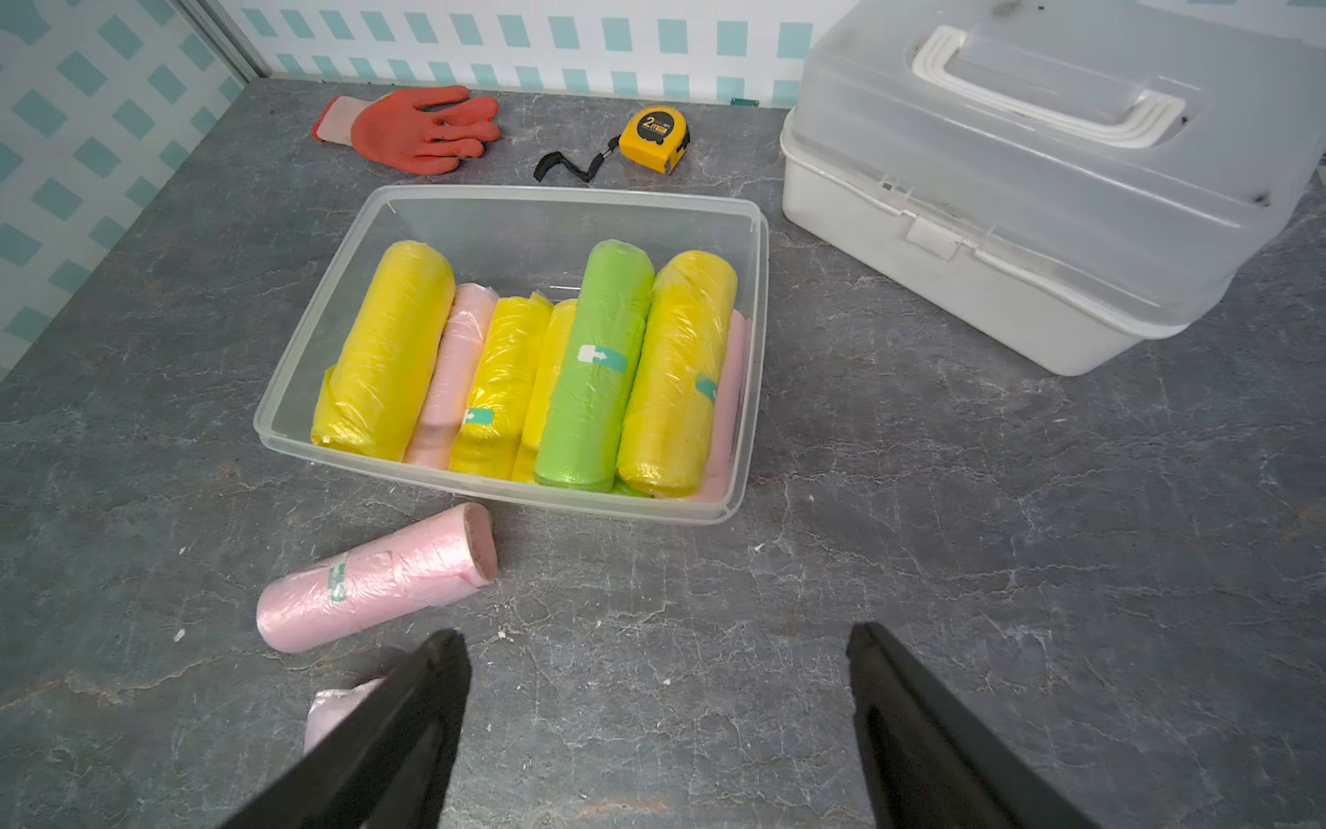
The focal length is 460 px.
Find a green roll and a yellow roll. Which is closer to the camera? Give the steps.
Green roll: at (587, 410), depth: about 25.7 cm
Yellow roll: at (375, 384), depth: about 28.6 cm
Comparison: 25.7 < 28.6
Answer: green roll
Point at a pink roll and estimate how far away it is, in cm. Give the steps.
Pixel: (421, 568)
Edges: (363, 545), (392, 618)
Size in pixels = sqrt((392 - 363)^2 + (618 - 545)^2) = 79 px
Physical size: about 4.6 cm
Depth = focal length * physical size / size in pixels = 460 * 4.6 / 79 = 26.8 cm
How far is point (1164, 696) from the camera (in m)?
0.25
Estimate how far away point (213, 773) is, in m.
0.29
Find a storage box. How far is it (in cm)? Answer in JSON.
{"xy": [518, 237], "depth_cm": 37.6}
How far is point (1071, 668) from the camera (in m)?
0.26
